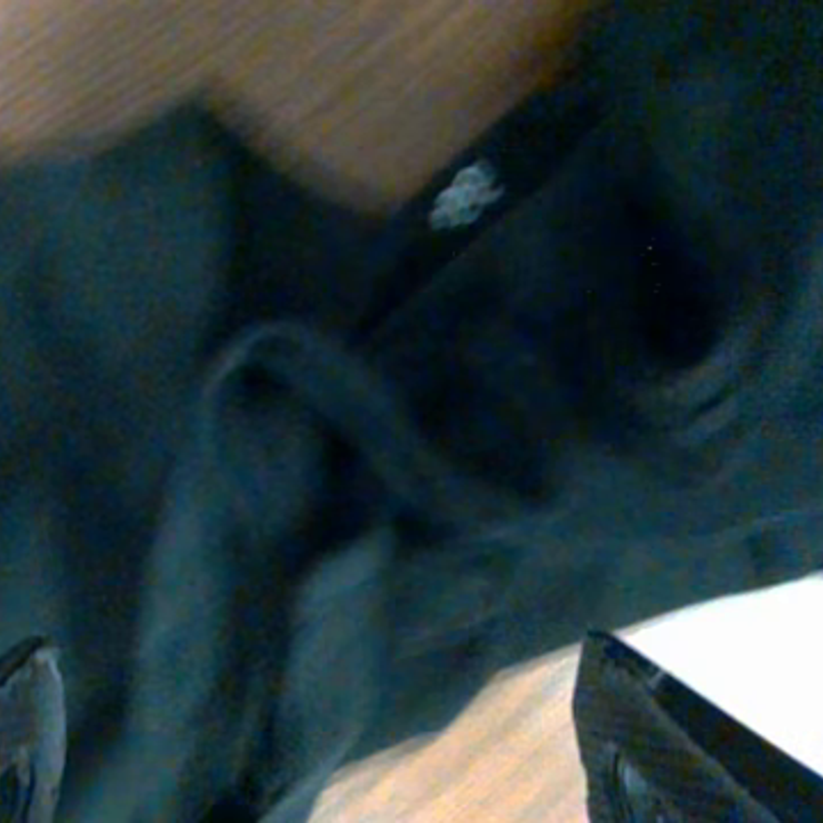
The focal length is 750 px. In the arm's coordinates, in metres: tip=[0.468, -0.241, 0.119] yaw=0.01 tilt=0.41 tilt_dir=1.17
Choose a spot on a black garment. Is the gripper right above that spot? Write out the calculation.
Black garment: pixel (209, 426)
Going straight down, the gripper lands at: (250, 497)
Gap right in the picture ≈ -0.011 m
Gap up in the picture ≈ 0.020 m
Picture right, in the arm's axes = (cos(yaw), sin(yaw)) = (cos(0.01), sin(0.01)) = (1.000, 0.010)
Picture up, in the arm's axes = (-sin(yaw), cos(yaw)) = (-0.010, 1.000)
Move = gap right × picture right + gap up × picture up = -0.011 × (1.000, 0.010) + 0.020 × (-0.010, 1.000) = (-0.011, 0.020) m
Goal = tip + move = (0.468, -0.241) + (-0.011, 0.020) = (0.457, -0.221) m
Distance to move = √((-0.011)² + 0.020²) = 0.023 m
Lined up (within 0.02 m)? 0.023 ≥ 0.02, so no
